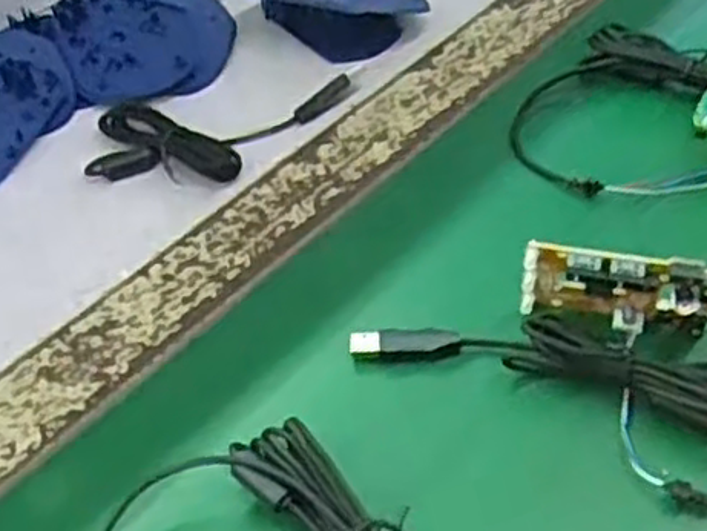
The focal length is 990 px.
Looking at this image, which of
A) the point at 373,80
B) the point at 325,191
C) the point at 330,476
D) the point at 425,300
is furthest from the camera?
the point at 373,80

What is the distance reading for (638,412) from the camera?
406 millimetres

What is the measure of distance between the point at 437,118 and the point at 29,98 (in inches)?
9.39

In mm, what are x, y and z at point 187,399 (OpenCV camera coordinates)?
(-71, 57, 421)

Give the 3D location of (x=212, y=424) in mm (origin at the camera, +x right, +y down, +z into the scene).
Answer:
(-59, 66, 409)

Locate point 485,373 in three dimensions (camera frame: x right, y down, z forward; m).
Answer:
(0.056, 0.046, 0.423)

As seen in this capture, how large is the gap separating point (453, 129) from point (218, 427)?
0.712ft

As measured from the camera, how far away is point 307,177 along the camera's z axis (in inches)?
20.42

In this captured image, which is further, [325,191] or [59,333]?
[325,191]

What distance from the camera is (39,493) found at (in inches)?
15.62

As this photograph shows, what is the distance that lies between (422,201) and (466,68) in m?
0.117

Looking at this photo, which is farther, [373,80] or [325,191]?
[373,80]

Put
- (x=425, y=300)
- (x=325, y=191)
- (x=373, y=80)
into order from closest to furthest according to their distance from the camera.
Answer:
1. (x=425, y=300)
2. (x=325, y=191)
3. (x=373, y=80)

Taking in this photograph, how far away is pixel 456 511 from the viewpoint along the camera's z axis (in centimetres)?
38.1

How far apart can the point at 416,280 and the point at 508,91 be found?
0.489 ft

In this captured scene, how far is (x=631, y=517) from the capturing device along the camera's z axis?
380 mm

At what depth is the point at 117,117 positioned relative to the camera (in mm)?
565

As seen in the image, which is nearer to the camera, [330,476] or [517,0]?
[330,476]

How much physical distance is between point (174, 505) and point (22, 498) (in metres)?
0.066

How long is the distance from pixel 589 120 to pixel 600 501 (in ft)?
0.732

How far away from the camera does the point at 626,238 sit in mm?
481

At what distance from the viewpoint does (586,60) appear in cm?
56.5

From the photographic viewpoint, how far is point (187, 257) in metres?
0.484
